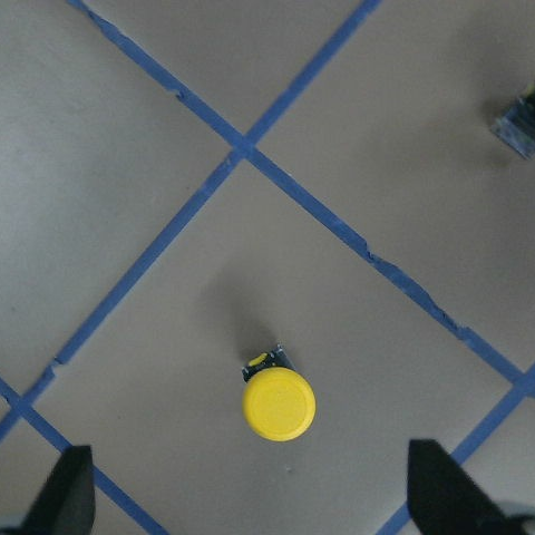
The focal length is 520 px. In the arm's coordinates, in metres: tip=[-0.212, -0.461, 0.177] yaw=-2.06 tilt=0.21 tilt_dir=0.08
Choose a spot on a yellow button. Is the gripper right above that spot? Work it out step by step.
Yellow button: pixel (279, 398)
Spot straight below the gripper: (256, 396)
Offset right in the picture ≈ 0.012 m
Offset up in the picture ≈ -0.001 m
Picture right, in the arm's axes = (cos(yaw), sin(yaw)) = (cos(-2.06), sin(-2.06)) = (-0.470, -0.883)
Picture up, in the arm's axes = (-sin(yaw), cos(yaw)) = (0.883, -0.470)
Move = offset right × picture right + offset up × picture up = 0.012 × (-0.470, -0.883) + (-0.001) × (0.883, -0.470) = (-0.007, -0.010) m
New position = tip + move = (-0.212, -0.461) + (-0.007, -0.010) = (-0.219, -0.471) m
Distance to move = √((-0.007)² + (-0.010)²) = 0.012 m
Lined up (within 0.02 m)? 0.012 < 0.02, so yes
